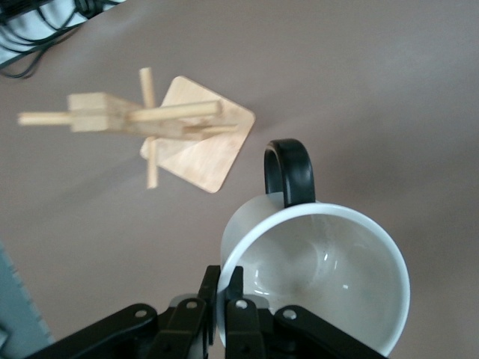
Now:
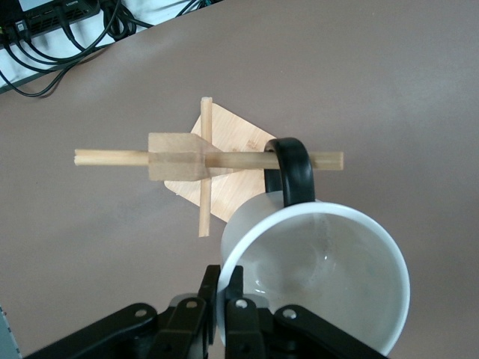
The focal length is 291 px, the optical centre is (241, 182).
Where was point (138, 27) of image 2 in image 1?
[106, 5]
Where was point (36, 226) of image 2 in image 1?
[33, 196]
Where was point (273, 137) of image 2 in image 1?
[238, 105]
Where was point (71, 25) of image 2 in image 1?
[43, 5]
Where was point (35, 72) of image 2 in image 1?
[16, 54]
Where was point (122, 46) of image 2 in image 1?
[93, 25]
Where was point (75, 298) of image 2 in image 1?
[73, 257]
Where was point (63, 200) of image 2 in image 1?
[55, 172]
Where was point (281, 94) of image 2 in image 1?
[244, 63]
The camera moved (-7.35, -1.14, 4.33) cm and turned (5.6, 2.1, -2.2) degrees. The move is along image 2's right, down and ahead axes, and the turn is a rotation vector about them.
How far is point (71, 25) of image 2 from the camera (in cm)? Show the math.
Same point in image 1: (43, 5)
Lens distortion: small
Corrected for the turn = (43, 5) rotated by (-5.6, -2.1, 2.2) degrees = (45, 31)
Shift in x = 45 - 71 = -26 px
Pixels from centre = 45 - 241 = -196 px
Depth = (focal length × move right - pixels from centre × move ahead) / shift = (291 × (-7.35) - (-196) × 4.33) / (-26) = (-2138.85 - (-848.68)) / (-26) = -1290.17 / (-26) = 49.6 cm
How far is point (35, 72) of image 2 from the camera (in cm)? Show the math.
Same point in image 1: (16, 54)
Lens distortion: small
Corrected for the turn = (16, 54) rotated by (-5.6, -2.1, 2.2) degrees = (12, 75)
Shift in x = 12 - 35 = -23 px
Pixels from centre = 12 - 241 = -229 px
Depth = (focal length × move right - pixels from centre × move ahead) / shift = (291 × (-7.35) - (-229) × 4.33) / (-23) = (-2138.85 - (-991.57)) / (-23) = -1147.28 / (-23) = 49.9 cm
